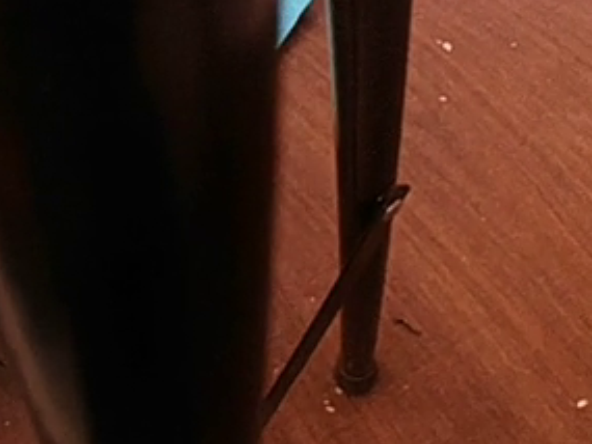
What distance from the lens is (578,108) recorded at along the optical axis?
413 mm

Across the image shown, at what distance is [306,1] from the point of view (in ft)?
1.539

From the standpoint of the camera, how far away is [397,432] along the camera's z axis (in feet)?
0.915

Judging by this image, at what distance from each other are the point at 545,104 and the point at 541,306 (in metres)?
0.148

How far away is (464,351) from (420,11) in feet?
0.865

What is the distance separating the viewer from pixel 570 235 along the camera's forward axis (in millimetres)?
347

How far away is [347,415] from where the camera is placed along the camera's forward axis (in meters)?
0.283

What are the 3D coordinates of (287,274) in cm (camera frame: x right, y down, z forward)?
(-0.4, 2.5, 32.8)

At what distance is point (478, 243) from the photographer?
342mm

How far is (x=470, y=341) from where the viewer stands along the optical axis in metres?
0.308

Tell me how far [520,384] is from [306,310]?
0.102m

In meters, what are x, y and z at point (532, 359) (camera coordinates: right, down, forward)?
(0.107, 0.060, 0.302)

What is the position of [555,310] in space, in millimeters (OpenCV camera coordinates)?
(124, 40, 319)

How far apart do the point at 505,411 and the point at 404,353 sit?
0.169 ft

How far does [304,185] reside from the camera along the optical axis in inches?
14.36

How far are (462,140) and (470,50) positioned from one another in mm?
89

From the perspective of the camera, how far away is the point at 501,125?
0.399 meters
